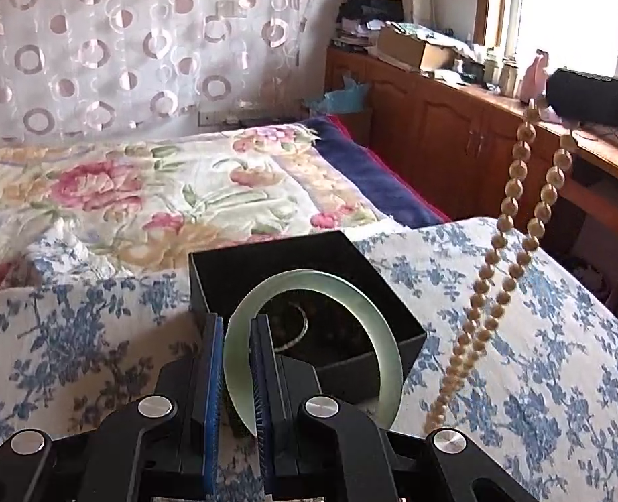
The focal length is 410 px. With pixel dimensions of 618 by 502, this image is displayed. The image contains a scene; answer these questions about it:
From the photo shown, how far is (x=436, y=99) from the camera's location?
5.281 feet

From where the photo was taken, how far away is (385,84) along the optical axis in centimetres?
186.7

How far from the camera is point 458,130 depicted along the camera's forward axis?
1.551m

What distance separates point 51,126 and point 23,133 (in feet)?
0.510

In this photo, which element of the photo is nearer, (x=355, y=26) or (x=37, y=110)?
(x=37, y=110)

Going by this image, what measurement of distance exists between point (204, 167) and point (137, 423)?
3.905 feet

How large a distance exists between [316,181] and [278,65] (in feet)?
3.924

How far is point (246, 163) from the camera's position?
1.248 meters

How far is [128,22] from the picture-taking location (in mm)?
1601

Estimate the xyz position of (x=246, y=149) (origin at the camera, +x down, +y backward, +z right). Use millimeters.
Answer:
(-337, -1327, -201)

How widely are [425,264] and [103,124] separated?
1923 millimetres

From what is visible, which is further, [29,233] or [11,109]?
[11,109]

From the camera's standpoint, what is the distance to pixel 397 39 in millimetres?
1736

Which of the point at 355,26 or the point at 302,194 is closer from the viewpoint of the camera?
the point at 302,194

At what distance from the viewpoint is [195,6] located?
67.34 inches

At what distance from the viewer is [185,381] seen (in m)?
0.090

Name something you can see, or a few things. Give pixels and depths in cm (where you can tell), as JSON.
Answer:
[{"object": "necklace", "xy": [499, 241]}, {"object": "pale green jade bangle", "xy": [379, 324]}, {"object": "wooden cabinet", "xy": [439, 130], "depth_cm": 164.8}, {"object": "blue floral bedspread", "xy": [573, 371], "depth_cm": 30.9}, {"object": "open black jewelry box", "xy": [238, 267], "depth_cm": 31.1}]

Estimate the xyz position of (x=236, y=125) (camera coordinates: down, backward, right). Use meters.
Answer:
(-0.683, -2.152, -0.382)
